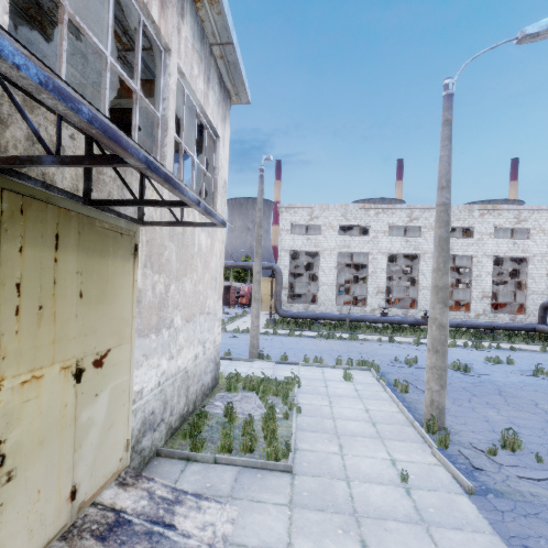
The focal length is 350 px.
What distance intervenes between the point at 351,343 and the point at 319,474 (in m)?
16.4

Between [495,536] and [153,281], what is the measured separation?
667 centimetres

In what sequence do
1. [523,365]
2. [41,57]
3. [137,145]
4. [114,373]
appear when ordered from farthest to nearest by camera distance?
[523,365]
[41,57]
[114,373]
[137,145]

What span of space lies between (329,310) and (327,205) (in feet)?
32.8

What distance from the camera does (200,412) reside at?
8.69m

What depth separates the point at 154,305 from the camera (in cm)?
647

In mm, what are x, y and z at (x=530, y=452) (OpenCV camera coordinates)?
(5661, 3982, 8108)

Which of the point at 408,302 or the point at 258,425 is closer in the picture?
the point at 258,425

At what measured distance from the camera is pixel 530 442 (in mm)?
8729

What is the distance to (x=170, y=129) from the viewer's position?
6.97 metres

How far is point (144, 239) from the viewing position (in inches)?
236

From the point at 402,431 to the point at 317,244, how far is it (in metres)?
26.2

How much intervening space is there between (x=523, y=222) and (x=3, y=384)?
3879 centimetres

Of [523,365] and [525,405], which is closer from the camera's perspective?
[525,405]

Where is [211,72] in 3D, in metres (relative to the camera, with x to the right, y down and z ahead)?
(-1.75, -5.57, 9.83)

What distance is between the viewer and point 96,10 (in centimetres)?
849

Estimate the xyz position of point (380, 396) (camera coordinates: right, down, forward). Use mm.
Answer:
(3434, 4036, 11666)

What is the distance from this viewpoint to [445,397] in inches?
361

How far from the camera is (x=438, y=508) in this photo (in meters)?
5.78

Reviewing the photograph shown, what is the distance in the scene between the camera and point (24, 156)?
9.01 feet

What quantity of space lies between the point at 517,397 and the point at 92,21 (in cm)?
1714

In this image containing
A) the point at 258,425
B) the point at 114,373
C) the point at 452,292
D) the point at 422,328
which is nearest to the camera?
the point at 114,373

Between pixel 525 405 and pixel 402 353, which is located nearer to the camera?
pixel 525 405
